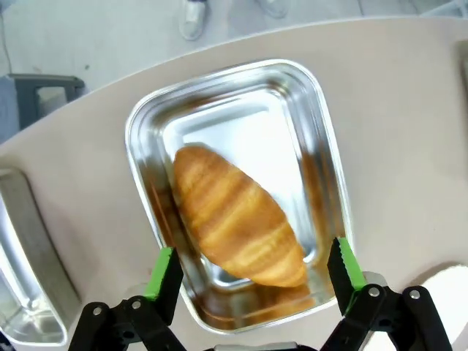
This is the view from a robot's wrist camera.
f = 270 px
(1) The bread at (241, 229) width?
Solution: ~6.4cm
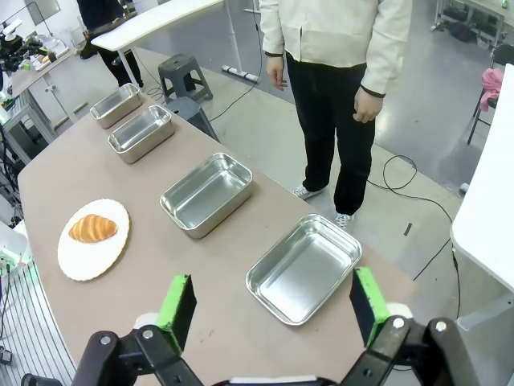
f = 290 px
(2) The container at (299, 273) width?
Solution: ~13.3cm
